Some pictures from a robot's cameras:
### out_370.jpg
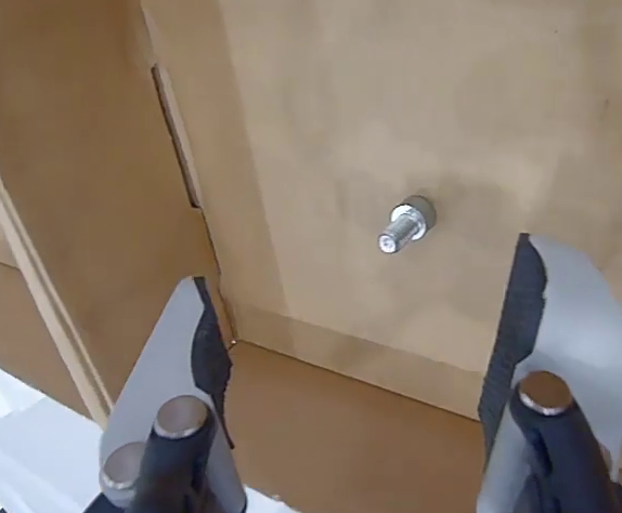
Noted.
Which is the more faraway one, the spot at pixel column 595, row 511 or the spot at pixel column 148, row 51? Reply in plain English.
Seen from the camera, of the spot at pixel column 595, row 511 and the spot at pixel column 148, row 51 the further one is the spot at pixel column 148, row 51.
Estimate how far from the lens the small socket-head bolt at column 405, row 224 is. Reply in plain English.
Looking through the camera, the small socket-head bolt at column 405, row 224 is about 15.6cm away.
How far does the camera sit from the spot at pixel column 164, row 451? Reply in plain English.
Measured from the camera, the spot at pixel column 164, row 451 is 8.6cm away.
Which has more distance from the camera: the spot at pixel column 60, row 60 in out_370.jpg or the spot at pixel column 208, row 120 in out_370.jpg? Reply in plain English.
Between the spot at pixel column 208, row 120 in out_370.jpg and the spot at pixel column 60, row 60 in out_370.jpg, the greater distance from the camera belongs to the spot at pixel column 208, row 120 in out_370.jpg.
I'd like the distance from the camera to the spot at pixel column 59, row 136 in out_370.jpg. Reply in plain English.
The picture puts the spot at pixel column 59, row 136 in out_370.jpg at a depth of 17.9cm.
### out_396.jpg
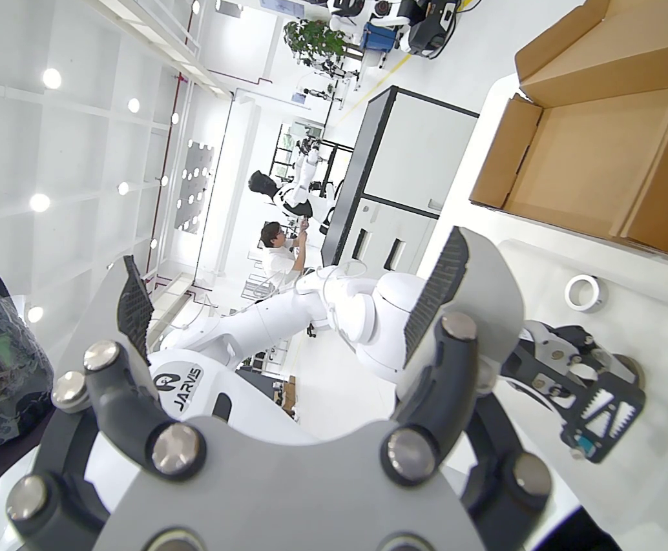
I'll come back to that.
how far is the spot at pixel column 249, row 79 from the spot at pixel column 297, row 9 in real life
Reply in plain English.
Straight-line distance, the spot at pixel column 297, row 9 to the spot at pixel column 249, row 79: 243.1cm.
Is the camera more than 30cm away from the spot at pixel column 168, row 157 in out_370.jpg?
no
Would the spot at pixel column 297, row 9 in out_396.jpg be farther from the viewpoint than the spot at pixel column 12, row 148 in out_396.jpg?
yes
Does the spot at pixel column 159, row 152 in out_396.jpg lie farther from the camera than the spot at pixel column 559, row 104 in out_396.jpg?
yes
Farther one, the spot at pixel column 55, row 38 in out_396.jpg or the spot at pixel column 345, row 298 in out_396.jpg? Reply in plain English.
Of the spot at pixel column 55, row 38 in out_396.jpg and the spot at pixel column 345, row 298 in out_396.jpg, the more distant from the viewpoint is the spot at pixel column 55, row 38 in out_396.jpg.
